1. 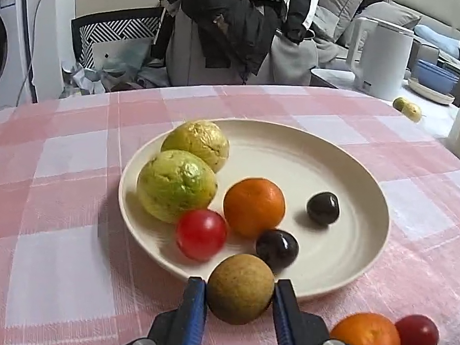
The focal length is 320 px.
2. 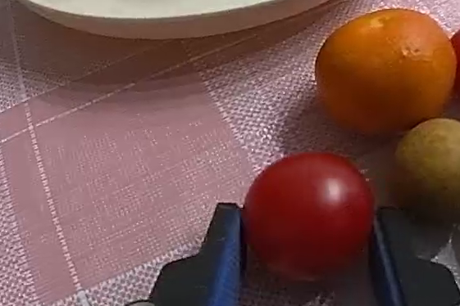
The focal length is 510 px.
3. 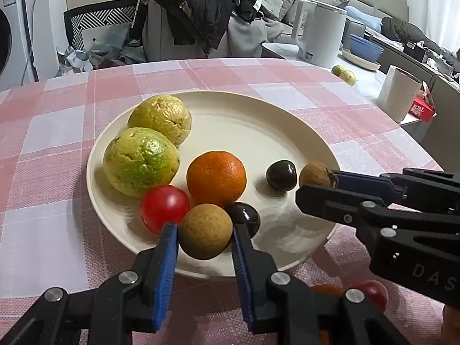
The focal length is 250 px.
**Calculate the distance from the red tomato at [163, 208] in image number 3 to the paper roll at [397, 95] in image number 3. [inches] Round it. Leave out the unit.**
26

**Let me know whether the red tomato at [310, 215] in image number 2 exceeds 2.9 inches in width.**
nope

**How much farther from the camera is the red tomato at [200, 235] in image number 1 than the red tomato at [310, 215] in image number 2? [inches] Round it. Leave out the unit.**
3

